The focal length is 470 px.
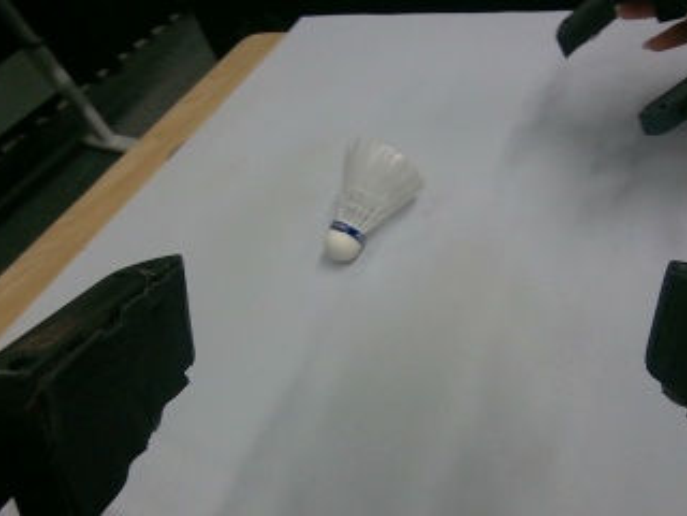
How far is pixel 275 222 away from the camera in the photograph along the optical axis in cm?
37.2

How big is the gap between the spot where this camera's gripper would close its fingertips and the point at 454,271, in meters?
0.196

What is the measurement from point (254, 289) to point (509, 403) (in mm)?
186

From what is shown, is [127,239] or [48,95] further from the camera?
[48,95]

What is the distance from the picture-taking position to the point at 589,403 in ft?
0.755

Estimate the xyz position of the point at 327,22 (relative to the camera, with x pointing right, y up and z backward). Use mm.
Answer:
(-18, 286, -568)

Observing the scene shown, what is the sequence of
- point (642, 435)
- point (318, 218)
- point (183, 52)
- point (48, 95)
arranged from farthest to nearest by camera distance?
1. point (183, 52)
2. point (48, 95)
3. point (318, 218)
4. point (642, 435)

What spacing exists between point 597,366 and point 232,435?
205mm

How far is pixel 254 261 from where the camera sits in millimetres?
352

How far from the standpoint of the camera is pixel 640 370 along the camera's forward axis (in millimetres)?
233

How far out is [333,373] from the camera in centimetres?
27.8

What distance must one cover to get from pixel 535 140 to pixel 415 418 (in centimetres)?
23.8

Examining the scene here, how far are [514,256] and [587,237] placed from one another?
0.160ft

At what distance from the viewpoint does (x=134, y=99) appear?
221.5cm

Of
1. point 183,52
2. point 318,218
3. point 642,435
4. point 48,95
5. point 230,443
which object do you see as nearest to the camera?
point 642,435

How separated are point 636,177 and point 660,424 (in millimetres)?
174

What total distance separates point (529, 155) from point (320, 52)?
289 millimetres

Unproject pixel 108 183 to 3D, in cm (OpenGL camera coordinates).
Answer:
(-24.0, 7.6, -49.4)

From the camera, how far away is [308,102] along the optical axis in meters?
0.470

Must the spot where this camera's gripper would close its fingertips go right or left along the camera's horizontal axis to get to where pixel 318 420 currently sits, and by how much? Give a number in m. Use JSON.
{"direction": "left", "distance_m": 0.031}

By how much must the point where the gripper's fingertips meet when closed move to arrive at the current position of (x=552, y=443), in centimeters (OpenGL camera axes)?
(8.6, -8.5, -11.1)

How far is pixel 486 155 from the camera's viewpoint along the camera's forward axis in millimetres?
360

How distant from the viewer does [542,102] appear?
383 mm

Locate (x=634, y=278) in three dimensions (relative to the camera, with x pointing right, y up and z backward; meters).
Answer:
(0.173, -0.012, -0.265)

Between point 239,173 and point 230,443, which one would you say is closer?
point 230,443

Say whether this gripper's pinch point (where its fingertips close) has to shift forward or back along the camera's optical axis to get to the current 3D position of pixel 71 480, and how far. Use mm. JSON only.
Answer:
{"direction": "back", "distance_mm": 50}

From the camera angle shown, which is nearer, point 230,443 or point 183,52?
point 230,443
